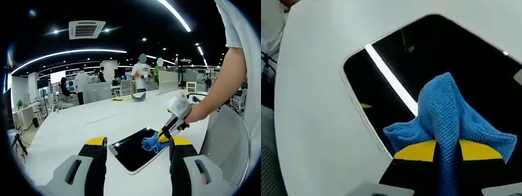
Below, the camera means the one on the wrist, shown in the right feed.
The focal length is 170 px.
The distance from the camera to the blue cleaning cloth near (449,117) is 11 cm.
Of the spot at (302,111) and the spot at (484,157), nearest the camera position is the spot at (484,157).
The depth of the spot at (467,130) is 11 cm.
